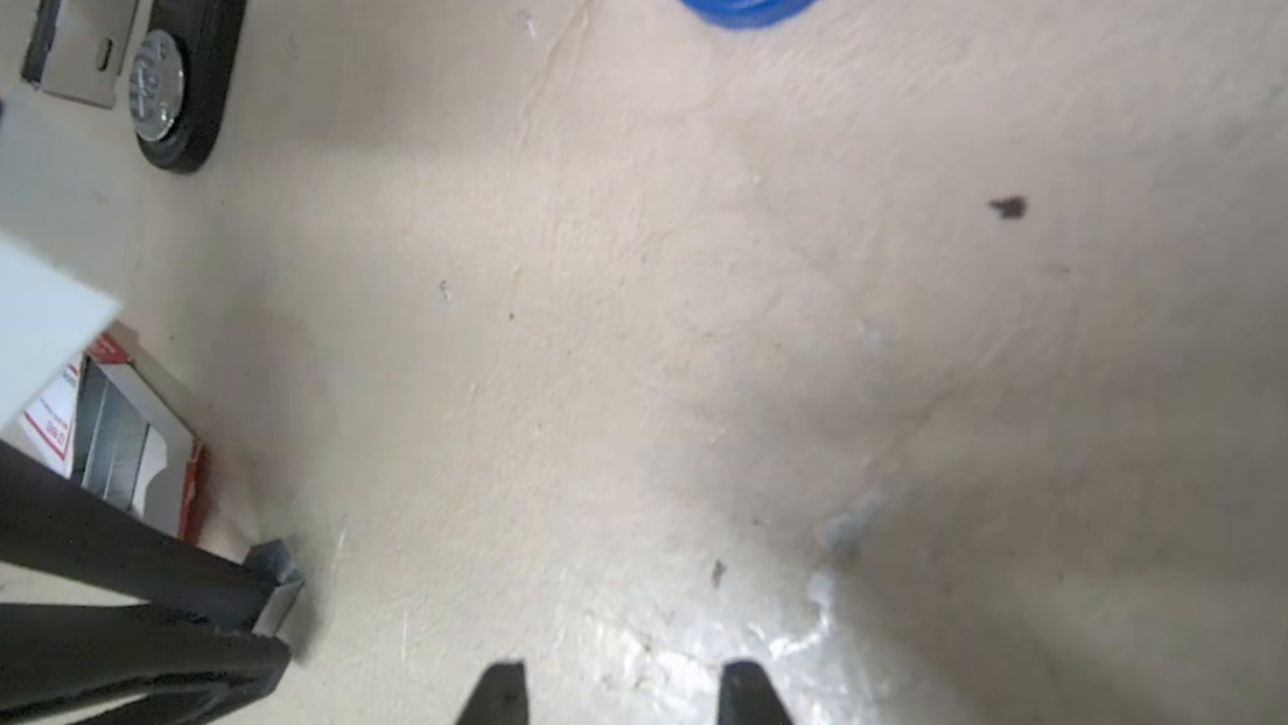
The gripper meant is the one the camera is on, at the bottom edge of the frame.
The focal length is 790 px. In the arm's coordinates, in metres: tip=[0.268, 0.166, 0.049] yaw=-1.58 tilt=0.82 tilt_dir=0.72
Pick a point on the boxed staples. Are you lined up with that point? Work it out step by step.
Boxed staples: pixel (113, 429)
Where the gripper would land, going straight down: (743, 636)
Error right in the picture ≈ -0.194 m
Error up in the picture ≈ 0.022 m
Picture right, in the arm's axes = (cos(yaw), sin(yaw)) = (cos(-1.58), sin(-1.58)) = (-0.009, -1.000)
Picture up, in the arm's axes = (-sin(yaw), cos(yaw)) = (1.000, -0.009)
Move = error right · picture right + error up · picture up = -0.194 · (-0.009, -1.000) + 0.022 · (1.000, -0.009) = (0.024, 0.194) m
Target = tip + move = (0.268, 0.166) + (0.024, 0.194) = (0.292, 0.360) m
Length of the move = √(0.024² + 0.194²) = 0.195 m
Lined up (within 0.02 m)? 0.195 ≥ 0.02, so no
